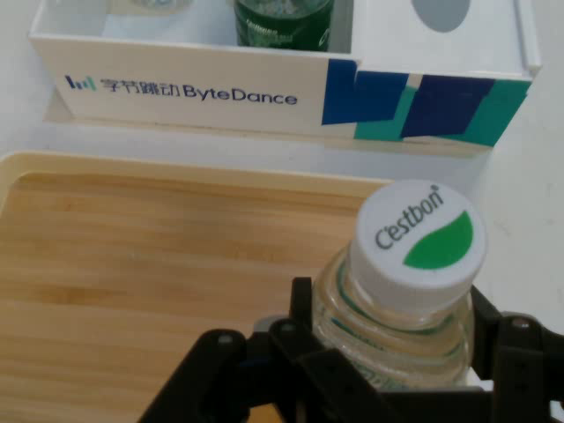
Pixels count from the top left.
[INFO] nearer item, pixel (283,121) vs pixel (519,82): pixel (519,82)
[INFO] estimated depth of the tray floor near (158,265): 33.1 centimeters
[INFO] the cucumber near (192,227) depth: no cucumber visible
